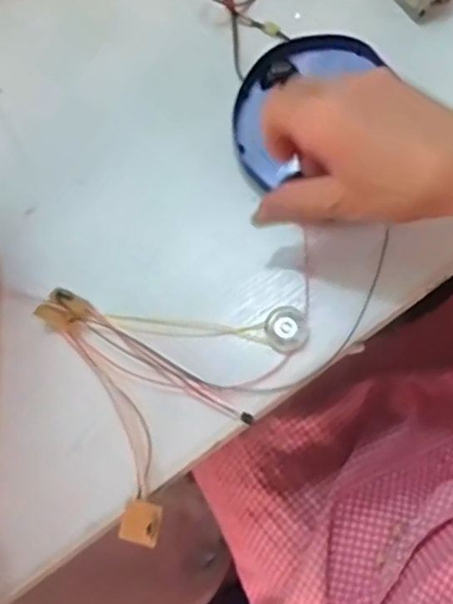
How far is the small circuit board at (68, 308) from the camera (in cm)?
40.3
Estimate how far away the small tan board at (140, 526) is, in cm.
37.9
